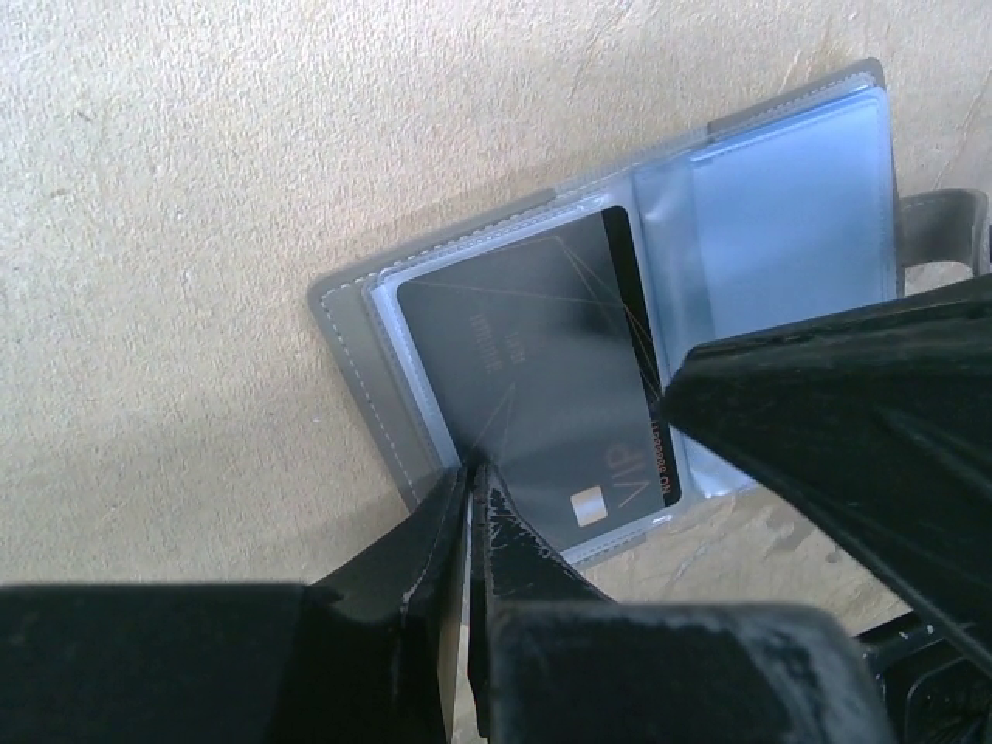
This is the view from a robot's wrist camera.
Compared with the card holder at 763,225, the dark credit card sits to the left in the photo.
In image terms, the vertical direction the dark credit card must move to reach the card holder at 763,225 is up.
